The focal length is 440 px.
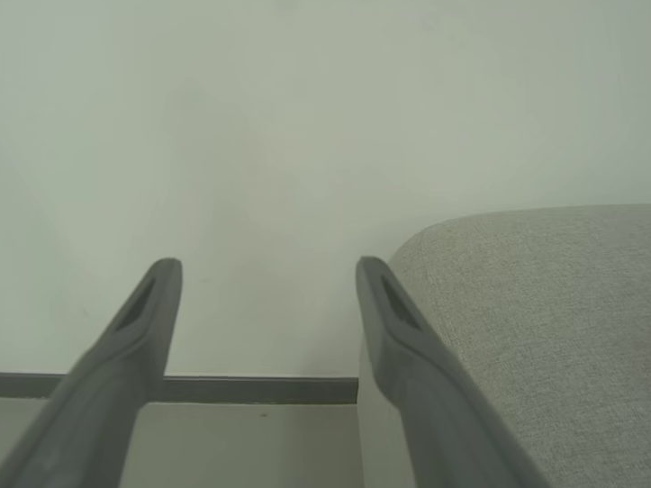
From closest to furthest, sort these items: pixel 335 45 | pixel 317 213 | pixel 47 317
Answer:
pixel 335 45 < pixel 317 213 < pixel 47 317

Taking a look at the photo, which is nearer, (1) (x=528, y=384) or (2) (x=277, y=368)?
(1) (x=528, y=384)

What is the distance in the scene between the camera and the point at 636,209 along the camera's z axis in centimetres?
40.5

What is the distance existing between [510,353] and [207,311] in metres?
0.39

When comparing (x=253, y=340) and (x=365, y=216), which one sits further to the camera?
(x=253, y=340)

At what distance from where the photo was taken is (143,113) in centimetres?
42.7

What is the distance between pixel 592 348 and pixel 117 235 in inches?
18.30

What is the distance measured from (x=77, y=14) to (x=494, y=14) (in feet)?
1.20

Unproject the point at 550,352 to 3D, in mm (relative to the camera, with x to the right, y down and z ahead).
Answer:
(122, 59, 249)

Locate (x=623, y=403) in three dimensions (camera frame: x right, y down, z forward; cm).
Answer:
(13.9, 7.5, 21.3)

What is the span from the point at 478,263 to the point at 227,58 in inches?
11.10

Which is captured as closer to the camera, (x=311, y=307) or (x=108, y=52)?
(x=108, y=52)

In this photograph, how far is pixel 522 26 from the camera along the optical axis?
0.39 meters

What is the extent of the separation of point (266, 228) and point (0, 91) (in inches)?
11.97

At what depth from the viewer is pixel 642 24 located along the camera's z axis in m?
0.39

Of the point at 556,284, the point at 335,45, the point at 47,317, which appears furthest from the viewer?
the point at 47,317

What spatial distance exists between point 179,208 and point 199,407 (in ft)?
1.03

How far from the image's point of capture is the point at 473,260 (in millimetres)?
339

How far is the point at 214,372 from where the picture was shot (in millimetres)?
603

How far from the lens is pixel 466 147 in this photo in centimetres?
44.0

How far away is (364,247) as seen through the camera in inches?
19.56

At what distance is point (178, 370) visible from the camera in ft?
1.98

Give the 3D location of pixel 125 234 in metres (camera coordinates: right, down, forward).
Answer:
(-0.233, -0.012, 0.494)
